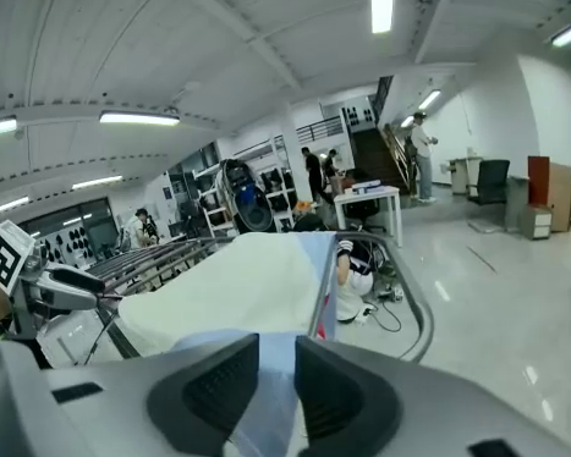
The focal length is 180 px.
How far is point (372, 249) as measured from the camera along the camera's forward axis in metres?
1.298

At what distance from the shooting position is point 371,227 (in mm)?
3027

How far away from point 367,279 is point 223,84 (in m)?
3.318

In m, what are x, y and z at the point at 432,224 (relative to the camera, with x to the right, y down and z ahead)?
(2.510, -0.122, 2.691)

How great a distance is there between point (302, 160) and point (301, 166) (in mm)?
116

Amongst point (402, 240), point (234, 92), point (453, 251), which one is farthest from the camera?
point (234, 92)

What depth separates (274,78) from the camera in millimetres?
2699

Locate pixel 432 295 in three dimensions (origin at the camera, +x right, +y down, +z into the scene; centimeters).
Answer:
(119.4, 51.2, 120.1)

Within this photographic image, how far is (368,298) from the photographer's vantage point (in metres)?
1.399

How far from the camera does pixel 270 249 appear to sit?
0.511 m

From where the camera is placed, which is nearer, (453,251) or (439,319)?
(439,319)

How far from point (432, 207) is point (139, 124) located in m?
5.314

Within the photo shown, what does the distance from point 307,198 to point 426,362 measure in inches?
123.03

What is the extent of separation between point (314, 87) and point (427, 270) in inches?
131.20

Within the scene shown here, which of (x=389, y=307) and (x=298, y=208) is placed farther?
(x=298, y=208)

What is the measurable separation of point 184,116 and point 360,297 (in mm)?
3895

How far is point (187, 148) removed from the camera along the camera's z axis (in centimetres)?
424.0

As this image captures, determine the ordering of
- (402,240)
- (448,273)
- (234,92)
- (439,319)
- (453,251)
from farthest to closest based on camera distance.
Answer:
(234,92) → (402,240) → (453,251) → (448,273) → (439,319)

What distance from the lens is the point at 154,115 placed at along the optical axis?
2031 mm

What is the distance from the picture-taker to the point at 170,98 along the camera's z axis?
7.458 feet

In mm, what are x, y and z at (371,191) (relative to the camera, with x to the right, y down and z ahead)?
(1065, -477, 2181)

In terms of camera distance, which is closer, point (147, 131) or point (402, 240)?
point (402, 240)

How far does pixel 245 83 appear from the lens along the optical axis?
2630 millimetres
